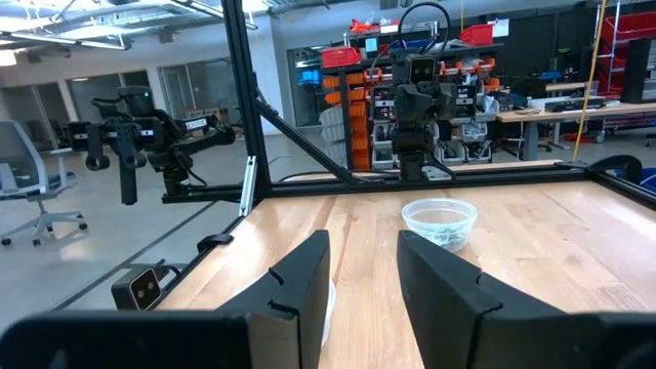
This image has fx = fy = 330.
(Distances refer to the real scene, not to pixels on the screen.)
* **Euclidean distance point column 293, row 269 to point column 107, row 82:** 20.8 ft
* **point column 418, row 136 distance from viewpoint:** 2.4 ft
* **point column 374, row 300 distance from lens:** 1.3 ft
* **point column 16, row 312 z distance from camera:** 6.2 ft
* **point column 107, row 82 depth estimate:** 16.8 ft
